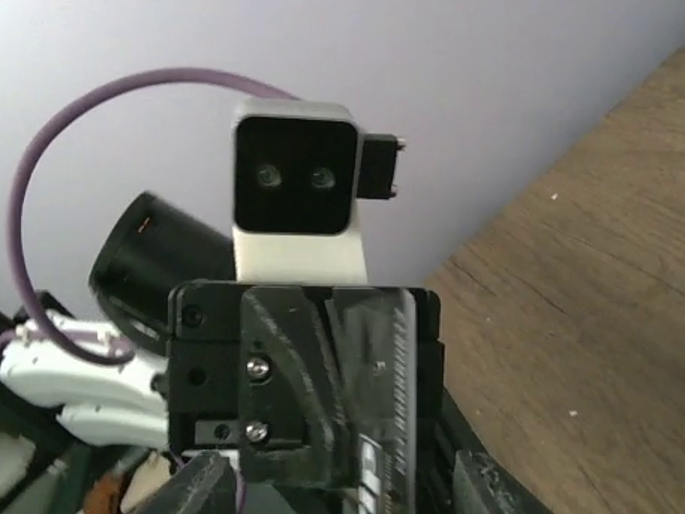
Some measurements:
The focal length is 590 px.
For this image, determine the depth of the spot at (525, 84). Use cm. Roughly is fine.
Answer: 68 centimetres
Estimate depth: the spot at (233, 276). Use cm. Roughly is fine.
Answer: 28 centimetres
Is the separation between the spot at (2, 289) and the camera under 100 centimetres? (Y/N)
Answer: Y
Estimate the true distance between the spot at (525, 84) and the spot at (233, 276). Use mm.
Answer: 525 millimetres
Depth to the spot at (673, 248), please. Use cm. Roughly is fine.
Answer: 46 centimetres
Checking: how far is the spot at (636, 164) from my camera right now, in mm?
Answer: 554 millimetres
